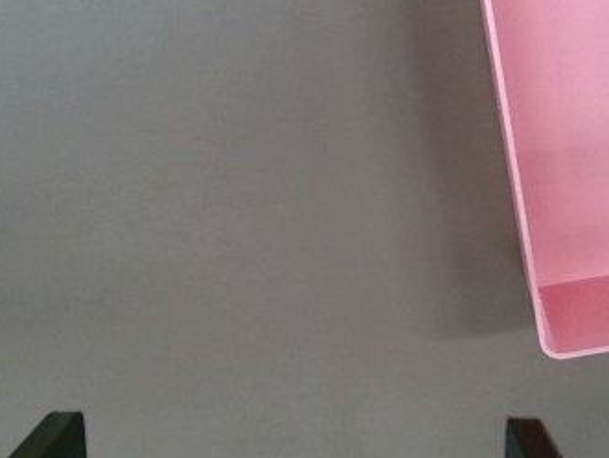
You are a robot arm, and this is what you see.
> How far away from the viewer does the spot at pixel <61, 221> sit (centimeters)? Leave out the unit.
61.0
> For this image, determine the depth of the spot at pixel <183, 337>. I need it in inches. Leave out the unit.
24.9
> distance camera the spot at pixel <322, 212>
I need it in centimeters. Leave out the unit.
58.1
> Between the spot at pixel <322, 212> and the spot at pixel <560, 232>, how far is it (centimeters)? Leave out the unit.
19.3
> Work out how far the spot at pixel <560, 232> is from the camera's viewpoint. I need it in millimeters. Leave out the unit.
568
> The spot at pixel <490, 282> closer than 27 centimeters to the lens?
no
